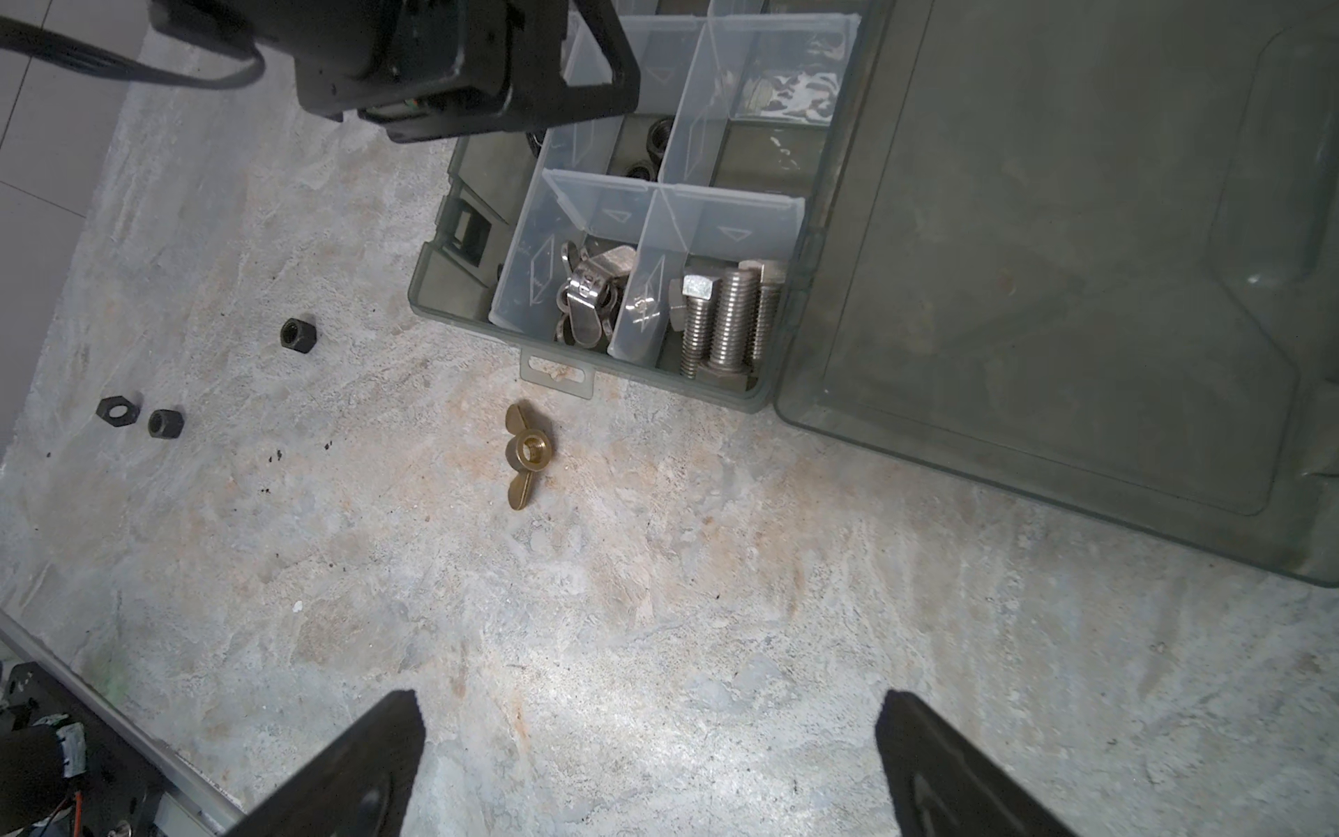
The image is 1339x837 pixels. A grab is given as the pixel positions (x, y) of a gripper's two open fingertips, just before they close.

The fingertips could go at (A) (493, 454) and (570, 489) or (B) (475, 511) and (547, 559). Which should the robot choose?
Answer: A

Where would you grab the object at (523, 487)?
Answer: [[508, 538], [554, 404]]

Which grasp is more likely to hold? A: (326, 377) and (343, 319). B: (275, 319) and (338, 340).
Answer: B

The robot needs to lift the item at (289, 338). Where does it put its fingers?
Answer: [[294, 365], [312, 309]]

